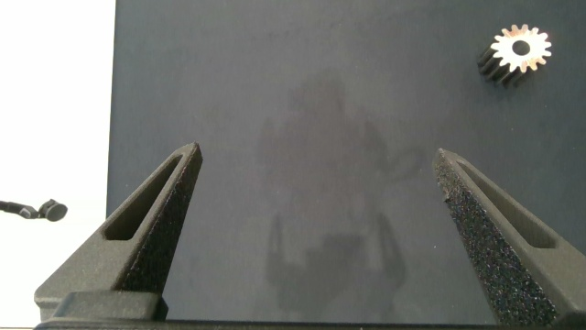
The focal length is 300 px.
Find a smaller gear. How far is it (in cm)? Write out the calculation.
Position in the image: (517, 50)
Opposite edges: (496, 41), (536, 70)
Apparent size = √((536 − 496)² + (70 − 41)²) = 49 px
Actual size ≈ 4.5 cm
Depth = focal length × actual size ÷ apparent size = 300 × 4.5 ÷ 49 = 27.6 cm
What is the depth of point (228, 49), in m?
0.37
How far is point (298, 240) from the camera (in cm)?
30.6
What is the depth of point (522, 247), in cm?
7.7
